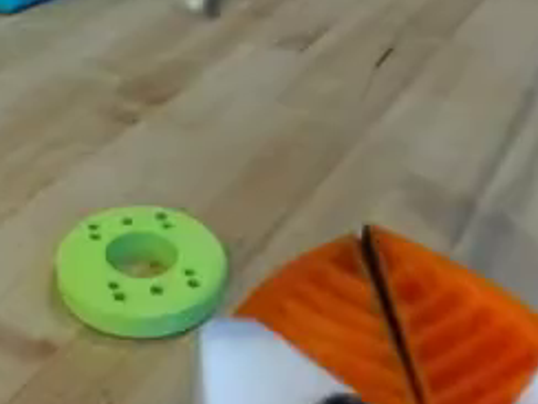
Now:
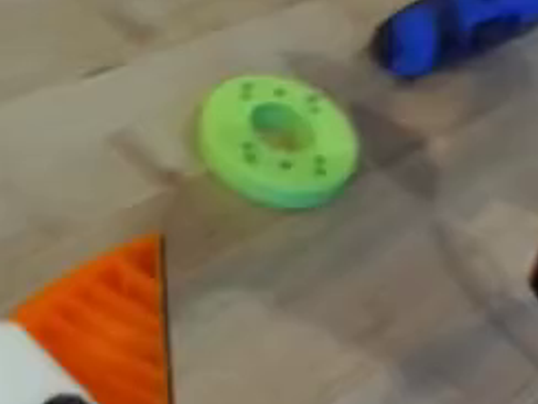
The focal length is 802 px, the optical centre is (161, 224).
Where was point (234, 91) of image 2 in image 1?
[82, 237]
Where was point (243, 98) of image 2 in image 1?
[94, 240]
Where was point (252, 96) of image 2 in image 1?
[102, 234]
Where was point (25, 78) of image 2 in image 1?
out of view
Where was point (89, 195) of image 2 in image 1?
out of view
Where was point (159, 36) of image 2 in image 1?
out of view
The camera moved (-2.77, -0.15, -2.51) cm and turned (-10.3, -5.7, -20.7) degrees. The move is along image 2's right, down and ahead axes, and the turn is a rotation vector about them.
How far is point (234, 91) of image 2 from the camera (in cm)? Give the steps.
In image 1: (82, 237)
Lens distortion: small
Corrected for the turn = (82, 237) rotated by (10.3, 5.7, 20.7) degrees = (186, 80)
Parallax in x = 186 - 234 = -48 px
Pixels from centre = 186 - 161 = 25 px
Depth = (focal length * move right - pixels from centre * move ahead) / parallax = (802 * (-2.77) - 25 * (-2.51)) / (-48) = (-2221.54 - (-62.75)) / (-48) = -2158.79 / (-48) = 45.0 cm
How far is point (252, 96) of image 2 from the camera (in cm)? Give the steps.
In image 1: (102, 234)
Lens distortion: small
Corrected for the turn = (102, 234) rotated by (10.3, 5.7, 20.7) degrees = (206, 84)
Parallax in x = 206 - 252 = -46 px
Pixels from centre = 206 - 161 = 45 px
Depth = (focal length * move right - pixels from centre * move ahead) / parallax = (802 * (-2.77) - 45 * (-2.51)) / (-46) = (-2221.54 - (-112.95)) / (-46) = -2108.59 / (-46) = 45.8 cm
